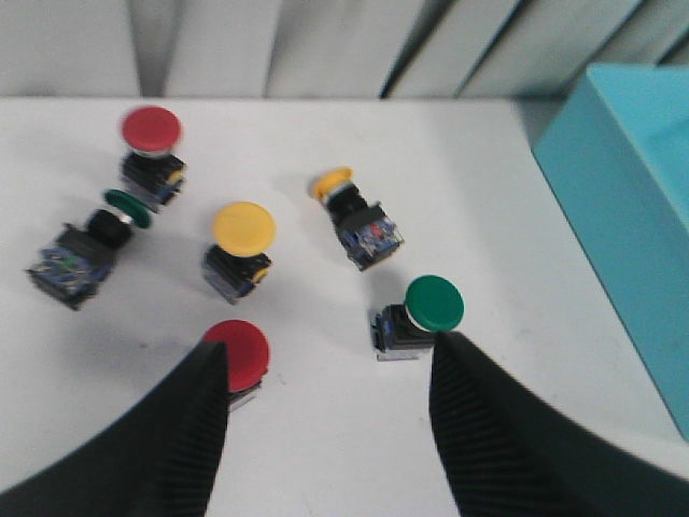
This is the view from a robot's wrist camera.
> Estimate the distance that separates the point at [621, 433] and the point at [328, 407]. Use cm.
22.6 centimeters
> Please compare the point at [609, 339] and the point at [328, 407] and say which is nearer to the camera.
the point at [328, 407]
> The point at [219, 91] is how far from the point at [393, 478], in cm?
33.6 centimeters
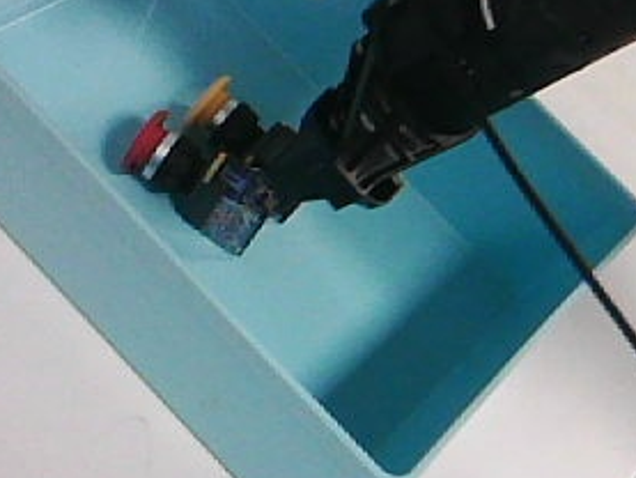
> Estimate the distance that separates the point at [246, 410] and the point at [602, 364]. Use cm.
27.0 centimeters
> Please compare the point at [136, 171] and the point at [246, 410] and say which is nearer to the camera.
the point at [246, 410]
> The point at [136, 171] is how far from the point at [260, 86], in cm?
11.5 centimeters
